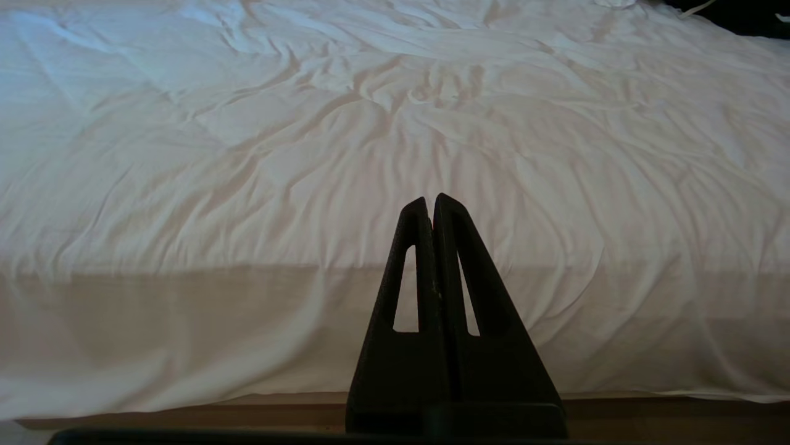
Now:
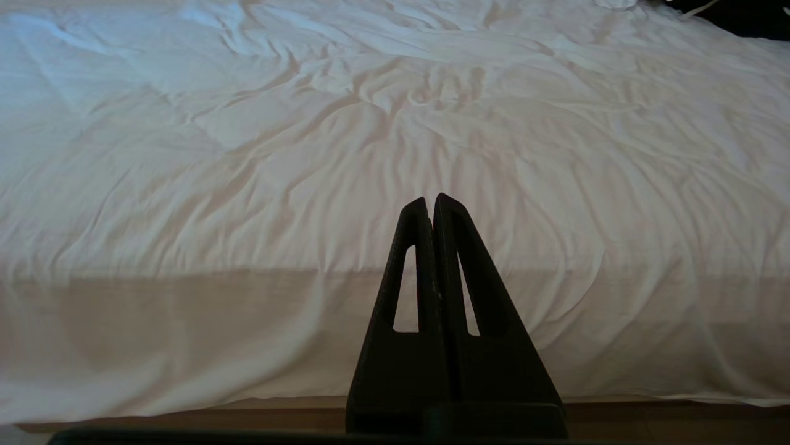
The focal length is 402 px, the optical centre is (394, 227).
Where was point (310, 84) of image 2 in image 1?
[310, 82]
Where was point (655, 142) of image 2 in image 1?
[654, 139]
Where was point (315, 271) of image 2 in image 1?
[315, 267]
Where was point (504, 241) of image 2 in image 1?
[504, 238]
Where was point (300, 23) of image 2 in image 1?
[301, 22]
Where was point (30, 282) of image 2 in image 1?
[33, 278]
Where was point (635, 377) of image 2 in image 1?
[634, 374]
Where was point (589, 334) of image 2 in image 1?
[588, 330]
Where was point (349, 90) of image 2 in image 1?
[350, 88]
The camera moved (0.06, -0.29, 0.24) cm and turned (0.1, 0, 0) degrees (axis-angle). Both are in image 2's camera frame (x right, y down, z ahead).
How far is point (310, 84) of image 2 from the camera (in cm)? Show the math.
Match in image 1: (310, 82)
Lens distortion: small
With the camera's turn undone = (310, 82) rotated by (-0.1, 0, 0) degrees = (310, 83)
Disparity in y = 83 - 84 = -1 px, too small to triangulate
Depth ≈ 59.3 cm
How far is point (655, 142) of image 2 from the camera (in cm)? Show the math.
Match in image 1: (654, 139)
Lens distortion: small
With the camera's turn undone = (654, 139) rotated by (-0.1, 0, 0) degrees = (654, 140)
Disparity in y = 140 - 142 = -2 px, too small to triangulate
Depth ≈ 51.3 cm
